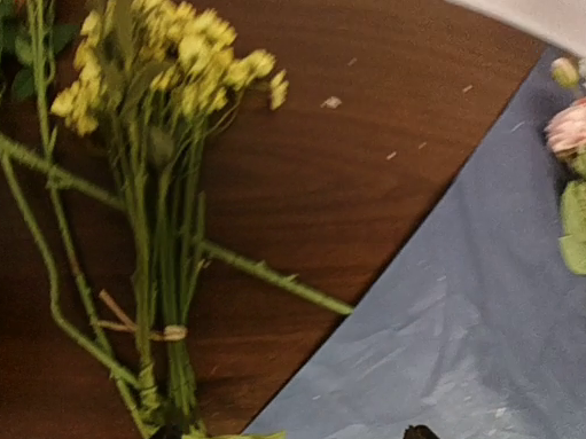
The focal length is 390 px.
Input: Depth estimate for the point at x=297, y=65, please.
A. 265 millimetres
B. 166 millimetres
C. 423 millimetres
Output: A
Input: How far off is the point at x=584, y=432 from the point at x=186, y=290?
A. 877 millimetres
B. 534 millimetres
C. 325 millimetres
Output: C
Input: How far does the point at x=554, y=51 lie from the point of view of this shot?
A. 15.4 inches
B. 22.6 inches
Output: A
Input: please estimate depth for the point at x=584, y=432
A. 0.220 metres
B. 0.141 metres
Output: A
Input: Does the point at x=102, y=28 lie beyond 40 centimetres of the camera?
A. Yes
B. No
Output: B
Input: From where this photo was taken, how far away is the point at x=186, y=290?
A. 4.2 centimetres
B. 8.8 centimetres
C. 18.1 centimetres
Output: C
